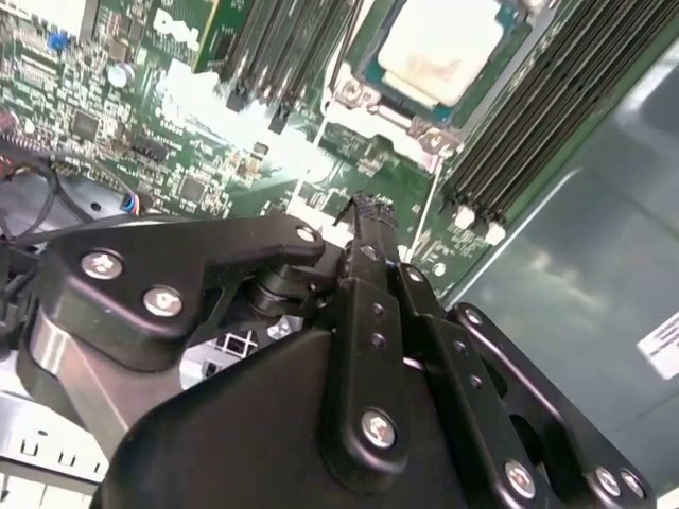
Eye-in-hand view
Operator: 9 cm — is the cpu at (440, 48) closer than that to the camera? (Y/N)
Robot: N
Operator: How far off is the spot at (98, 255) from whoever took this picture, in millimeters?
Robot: 71 mm or so.
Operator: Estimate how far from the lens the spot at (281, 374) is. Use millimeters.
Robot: Its depth is about 72 mm.
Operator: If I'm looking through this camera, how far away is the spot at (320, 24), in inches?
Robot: Depth: 7.1 in.
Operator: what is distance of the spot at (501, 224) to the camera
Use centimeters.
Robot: Around 21.9 cm.
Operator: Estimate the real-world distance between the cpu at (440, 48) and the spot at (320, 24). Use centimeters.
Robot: It's about 5.2 cm.
